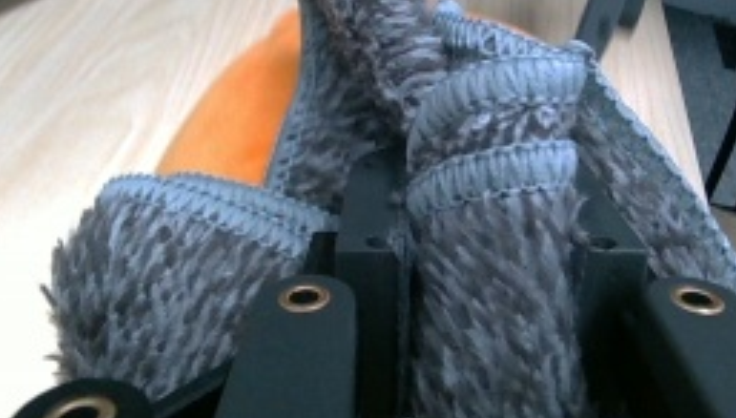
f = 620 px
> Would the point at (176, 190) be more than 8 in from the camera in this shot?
Nope.
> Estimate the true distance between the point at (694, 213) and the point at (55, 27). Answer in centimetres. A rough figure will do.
28
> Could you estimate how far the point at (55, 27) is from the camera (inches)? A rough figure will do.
11
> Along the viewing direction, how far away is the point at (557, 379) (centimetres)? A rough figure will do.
7
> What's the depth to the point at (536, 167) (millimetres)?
78
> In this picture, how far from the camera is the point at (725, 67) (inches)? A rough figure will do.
52
